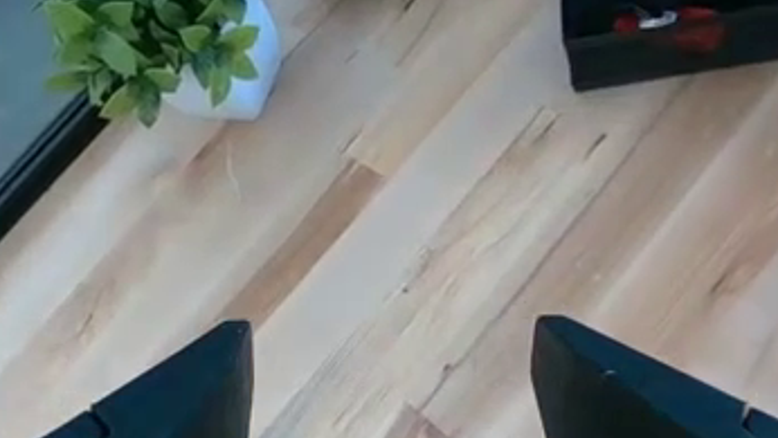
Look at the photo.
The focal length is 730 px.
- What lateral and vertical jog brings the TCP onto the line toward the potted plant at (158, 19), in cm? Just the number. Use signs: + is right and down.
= [-10.5, -2.7]
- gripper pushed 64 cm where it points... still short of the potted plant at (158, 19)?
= No
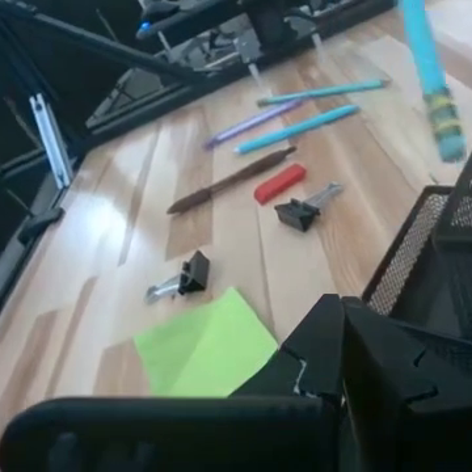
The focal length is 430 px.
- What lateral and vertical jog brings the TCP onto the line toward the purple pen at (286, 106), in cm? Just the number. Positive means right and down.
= [-2.9, -2.5]
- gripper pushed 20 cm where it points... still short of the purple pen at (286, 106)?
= Yes
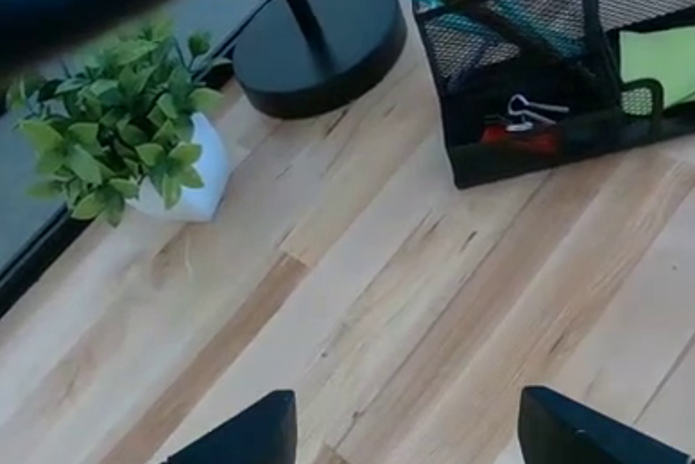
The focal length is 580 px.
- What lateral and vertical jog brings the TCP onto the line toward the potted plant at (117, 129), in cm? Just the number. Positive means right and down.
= [-16.3, -4.1]
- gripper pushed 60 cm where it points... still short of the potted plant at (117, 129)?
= No
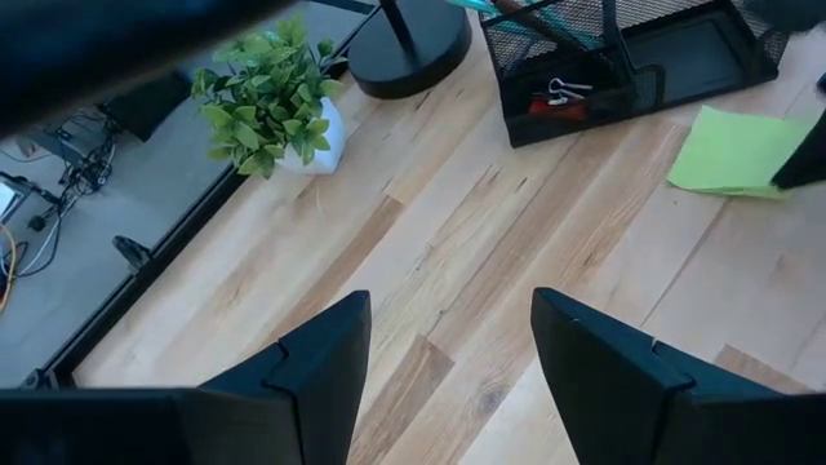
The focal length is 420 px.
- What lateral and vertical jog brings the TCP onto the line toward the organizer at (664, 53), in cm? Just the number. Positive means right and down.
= [21.1, -8.3]
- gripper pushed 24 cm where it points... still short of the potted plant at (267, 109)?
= Yes
